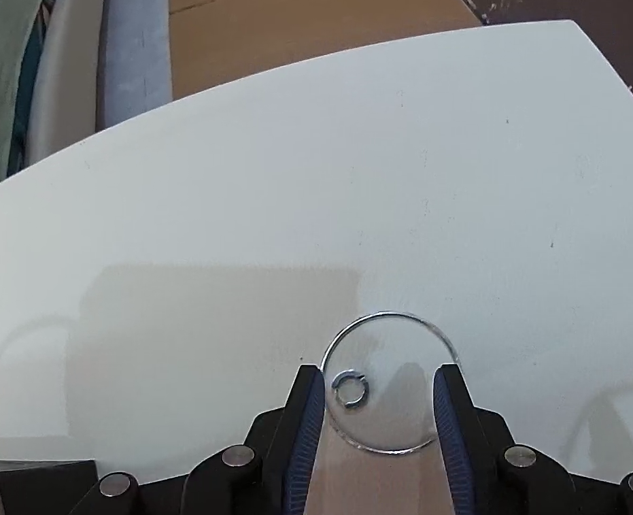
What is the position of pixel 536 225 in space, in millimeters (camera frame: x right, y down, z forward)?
(88, -13, 152)

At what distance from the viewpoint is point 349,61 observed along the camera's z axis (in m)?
0.185

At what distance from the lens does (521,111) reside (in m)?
0.170

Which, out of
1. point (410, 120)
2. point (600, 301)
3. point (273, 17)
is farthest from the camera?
point (273, 17)

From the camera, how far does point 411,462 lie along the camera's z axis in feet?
0.420

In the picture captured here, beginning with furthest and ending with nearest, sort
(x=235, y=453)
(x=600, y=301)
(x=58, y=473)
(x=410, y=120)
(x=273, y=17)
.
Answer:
(x=273, y=17) > (x=410, y=120) > (x=600, y=301) > (x=58, y=473) > (x=235, y=453)

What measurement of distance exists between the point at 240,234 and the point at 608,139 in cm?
17.7

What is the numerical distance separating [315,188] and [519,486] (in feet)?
0.418

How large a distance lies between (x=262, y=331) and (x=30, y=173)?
5.94 inches

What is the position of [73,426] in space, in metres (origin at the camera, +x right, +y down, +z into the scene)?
(-0.100, 0.065, 0.137)

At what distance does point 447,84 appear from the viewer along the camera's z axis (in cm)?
17.7

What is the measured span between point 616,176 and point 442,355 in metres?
0.121

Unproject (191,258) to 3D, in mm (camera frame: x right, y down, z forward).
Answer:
(-48, 0, 157)

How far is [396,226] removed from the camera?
156 millimetres

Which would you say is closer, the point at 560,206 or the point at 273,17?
the point at 560,206

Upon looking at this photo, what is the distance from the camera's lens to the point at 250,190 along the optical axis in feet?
0.540

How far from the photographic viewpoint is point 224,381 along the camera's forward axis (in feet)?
0.464

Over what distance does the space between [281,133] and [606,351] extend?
0.161m

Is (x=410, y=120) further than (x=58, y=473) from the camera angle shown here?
Yes

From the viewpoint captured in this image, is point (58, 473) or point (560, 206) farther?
point (560, 206)

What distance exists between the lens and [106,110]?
75.8cm

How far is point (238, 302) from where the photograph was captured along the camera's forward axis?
15.0 centimetres

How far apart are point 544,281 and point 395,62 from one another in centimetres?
12.2
